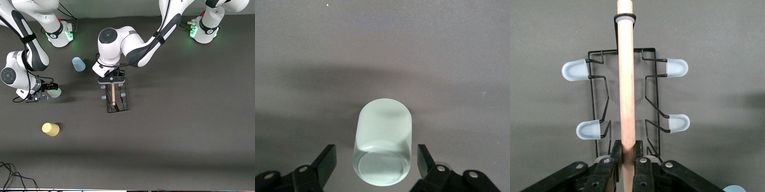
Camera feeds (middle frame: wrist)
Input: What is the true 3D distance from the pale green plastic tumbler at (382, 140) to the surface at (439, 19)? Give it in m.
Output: Around 0.146 meters.
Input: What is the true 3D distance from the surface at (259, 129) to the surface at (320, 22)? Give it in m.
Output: Around 0.190 meters.
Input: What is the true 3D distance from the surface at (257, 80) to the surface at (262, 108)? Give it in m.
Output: Around 0.042 meters.
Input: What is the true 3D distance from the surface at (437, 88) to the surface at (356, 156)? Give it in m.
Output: Around 0.131 meters.
